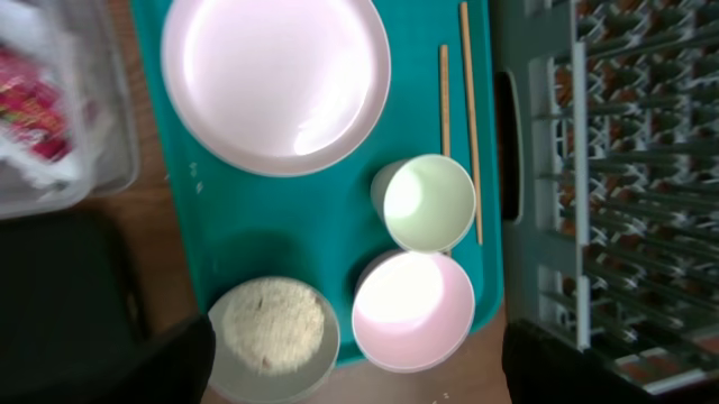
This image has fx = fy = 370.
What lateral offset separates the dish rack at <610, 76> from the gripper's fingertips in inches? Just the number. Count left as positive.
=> -10.3
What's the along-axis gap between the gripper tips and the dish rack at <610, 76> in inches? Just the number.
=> 12.9
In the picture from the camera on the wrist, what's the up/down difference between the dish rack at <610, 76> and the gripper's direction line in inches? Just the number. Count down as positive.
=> -1.0
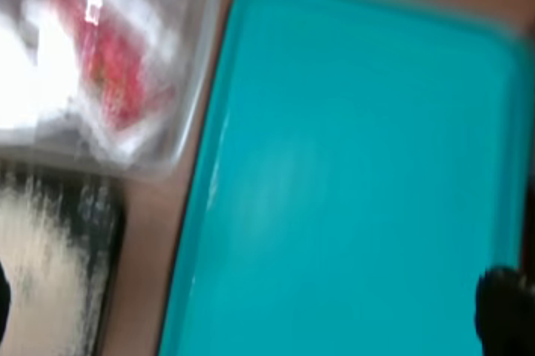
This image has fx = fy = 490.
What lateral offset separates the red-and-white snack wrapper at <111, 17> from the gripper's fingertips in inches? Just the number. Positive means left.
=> 4.4
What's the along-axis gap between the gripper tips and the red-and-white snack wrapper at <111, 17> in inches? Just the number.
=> 13.0
